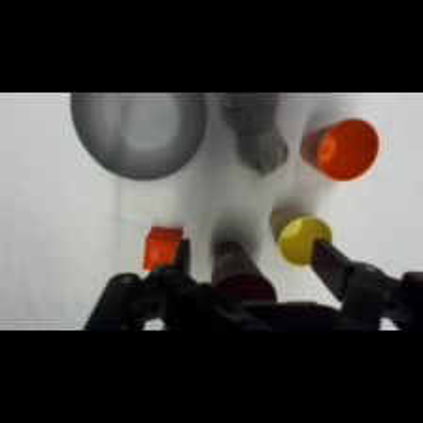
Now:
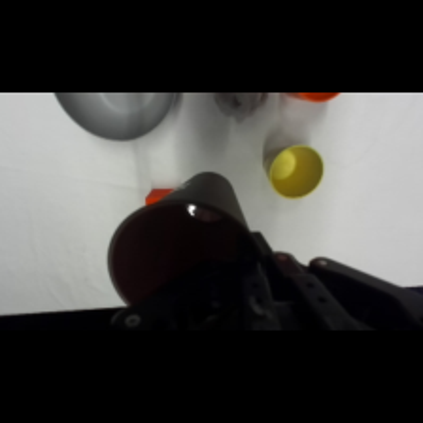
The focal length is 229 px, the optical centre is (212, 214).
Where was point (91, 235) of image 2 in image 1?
[77, 262]
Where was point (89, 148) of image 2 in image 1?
[95, 175]
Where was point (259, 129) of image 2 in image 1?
[271, 187]
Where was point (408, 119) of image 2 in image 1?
[412, 204]
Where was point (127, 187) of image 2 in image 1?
[126, 220]
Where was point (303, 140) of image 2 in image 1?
[311, 205]
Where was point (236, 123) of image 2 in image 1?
[250, 178]
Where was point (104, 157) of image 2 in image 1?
[109, 187]
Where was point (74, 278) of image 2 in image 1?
[47, 304]
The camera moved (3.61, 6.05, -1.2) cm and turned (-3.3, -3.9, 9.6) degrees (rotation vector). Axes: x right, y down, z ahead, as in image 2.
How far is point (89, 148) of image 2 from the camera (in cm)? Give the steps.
Same point in image 1: (95, 175)
Lens distortion: small
Corrected for the turn = (95, 175) rotated by (3.3, 3.9, -9.6) degrees = (107, 181)
Disparity in y = 181 - 148 = 33 px
Pixels from centre = 181 - 214 = -33 px
Depth = (focal length * move down - pixels from centre * move ahead) / disparity = (229 * 6.05 - (-33) * (-1.2)) / 33 = (1385.45 - 39.6) / 33 = 1345.85 / 33 = 40.8 cm
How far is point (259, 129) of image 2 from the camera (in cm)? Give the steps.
Same point in image 1: (271, 187)
Lens distortion: small
Corrected for the turn = (271, 187) rotated by (3.3, 3.9, -9.6) degrees = (282, 162)
Disparity in y = 162 - 129 = 33 px
Pixels from centre = 162 - 214 = -52 px
Depth = (focal length * move down - pixels from centre * move ahead) / disparity = (229 * 6.05 - (-52) * (-1.2)) / 33 = (1385.45 - 62.4) / 33 = 1323.05 / 33 = 40.1 cm
